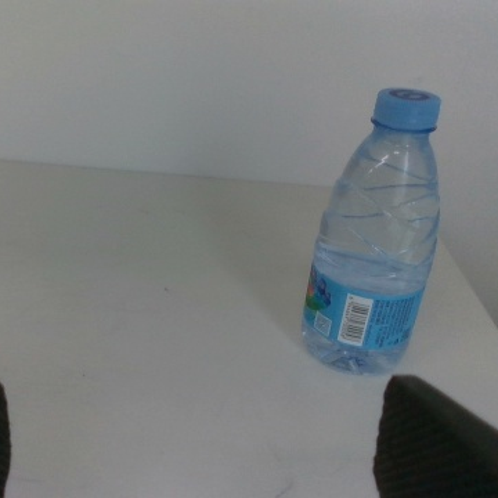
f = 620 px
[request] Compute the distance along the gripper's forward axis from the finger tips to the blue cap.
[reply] Roughly 22.1 cm ahead of the tips.
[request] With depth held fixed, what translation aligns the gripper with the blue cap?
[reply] Just 11.4 cm to the right and 2.6 cm up.
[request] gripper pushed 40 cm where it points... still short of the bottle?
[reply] no
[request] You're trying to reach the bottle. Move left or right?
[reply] Looks like right.
